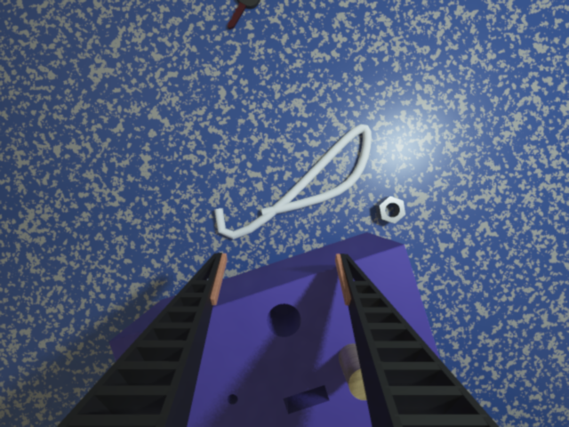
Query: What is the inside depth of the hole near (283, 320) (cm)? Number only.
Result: 3
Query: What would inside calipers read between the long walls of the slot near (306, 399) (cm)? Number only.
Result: 1
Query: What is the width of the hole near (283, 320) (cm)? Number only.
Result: 2
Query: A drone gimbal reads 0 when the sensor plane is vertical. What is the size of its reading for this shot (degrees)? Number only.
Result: 88
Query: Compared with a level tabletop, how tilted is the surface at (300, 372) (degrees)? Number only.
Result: 0
